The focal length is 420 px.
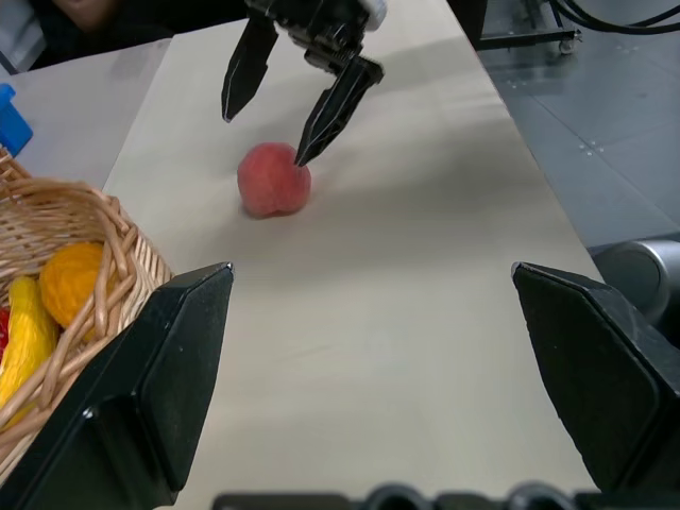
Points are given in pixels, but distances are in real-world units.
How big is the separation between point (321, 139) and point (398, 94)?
18.2cm

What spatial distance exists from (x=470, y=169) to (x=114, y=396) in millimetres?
310

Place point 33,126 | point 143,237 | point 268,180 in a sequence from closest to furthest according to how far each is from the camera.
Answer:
point 143,237 < point 268,180 < point 33,126

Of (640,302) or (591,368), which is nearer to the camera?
(591,368)

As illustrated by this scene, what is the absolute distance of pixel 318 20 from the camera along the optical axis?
257 mm

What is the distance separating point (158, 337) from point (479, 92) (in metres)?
0.392

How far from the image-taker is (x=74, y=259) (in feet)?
0.837

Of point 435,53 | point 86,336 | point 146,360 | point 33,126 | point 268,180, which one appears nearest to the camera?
point 146,360

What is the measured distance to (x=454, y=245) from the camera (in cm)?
28.2

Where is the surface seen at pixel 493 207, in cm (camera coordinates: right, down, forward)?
(10.9, -3.5, 29.6)

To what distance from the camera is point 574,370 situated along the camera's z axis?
0.076 m

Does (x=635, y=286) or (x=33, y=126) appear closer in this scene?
(x=635, y=286)

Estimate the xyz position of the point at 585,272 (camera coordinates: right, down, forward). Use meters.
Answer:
(0.148, 0.010, 0.250)

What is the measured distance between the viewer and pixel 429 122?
0.371 m

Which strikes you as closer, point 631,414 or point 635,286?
point 631,414

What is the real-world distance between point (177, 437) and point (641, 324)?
0.254 feet

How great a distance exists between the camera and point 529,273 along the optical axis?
0.093 meters

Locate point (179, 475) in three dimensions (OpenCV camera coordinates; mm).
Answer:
(-27, 36, 69)

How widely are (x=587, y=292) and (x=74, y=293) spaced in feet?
0.855

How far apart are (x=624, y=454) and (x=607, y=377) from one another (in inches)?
0.45

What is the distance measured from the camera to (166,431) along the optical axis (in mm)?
65

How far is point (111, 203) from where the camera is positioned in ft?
0.769

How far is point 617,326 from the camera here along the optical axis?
67 mm
